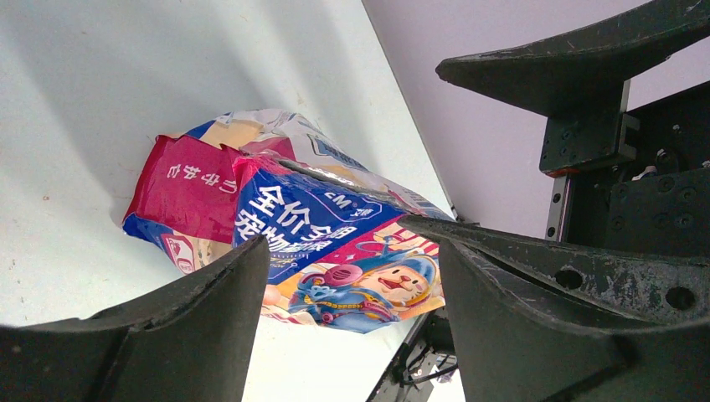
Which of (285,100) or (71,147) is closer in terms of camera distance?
(71,147)

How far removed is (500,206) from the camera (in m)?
0.818

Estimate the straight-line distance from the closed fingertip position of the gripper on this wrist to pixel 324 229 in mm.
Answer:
103

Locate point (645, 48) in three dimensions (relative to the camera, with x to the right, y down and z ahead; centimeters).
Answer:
(12.1, -6.4, 15.0)

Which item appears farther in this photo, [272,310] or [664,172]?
[272,310]

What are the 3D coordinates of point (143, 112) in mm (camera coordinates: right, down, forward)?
(-226, -94, 377)

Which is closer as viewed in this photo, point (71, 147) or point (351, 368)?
point (71, 147)

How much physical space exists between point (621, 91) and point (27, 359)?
0.225 metres

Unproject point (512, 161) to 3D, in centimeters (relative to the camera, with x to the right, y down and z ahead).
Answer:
(32.2, -8.4, 74.5)

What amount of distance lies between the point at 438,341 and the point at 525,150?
1.338 ft

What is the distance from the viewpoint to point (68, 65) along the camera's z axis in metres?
0.336

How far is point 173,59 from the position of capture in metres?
0.406

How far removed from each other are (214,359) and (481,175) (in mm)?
783

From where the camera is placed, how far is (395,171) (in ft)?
2.203

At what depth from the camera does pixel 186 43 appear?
16.50 inches

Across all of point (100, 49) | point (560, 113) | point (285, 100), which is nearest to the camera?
point (560, 113)

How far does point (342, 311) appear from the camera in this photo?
367 mm

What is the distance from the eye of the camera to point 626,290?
0.124 meters

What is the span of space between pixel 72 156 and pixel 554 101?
39.5 centimetres

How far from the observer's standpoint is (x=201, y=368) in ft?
0.280

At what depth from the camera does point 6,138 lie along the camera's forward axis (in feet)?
0.981

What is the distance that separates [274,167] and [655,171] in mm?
185

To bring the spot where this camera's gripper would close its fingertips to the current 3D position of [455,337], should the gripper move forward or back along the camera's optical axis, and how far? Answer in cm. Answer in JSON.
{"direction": "back", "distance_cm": 2.4}

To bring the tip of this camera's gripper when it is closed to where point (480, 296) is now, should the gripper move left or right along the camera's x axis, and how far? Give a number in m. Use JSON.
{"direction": "right", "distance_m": 0.037}

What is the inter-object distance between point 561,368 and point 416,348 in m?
0.613

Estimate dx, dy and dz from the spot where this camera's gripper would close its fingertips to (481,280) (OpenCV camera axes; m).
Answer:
(0.036, 0.004, -0.051)

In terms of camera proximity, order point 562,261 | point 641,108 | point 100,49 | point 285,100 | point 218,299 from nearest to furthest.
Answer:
point 218,299, point 562,261, point 641,108, point 100,49, point 285,100
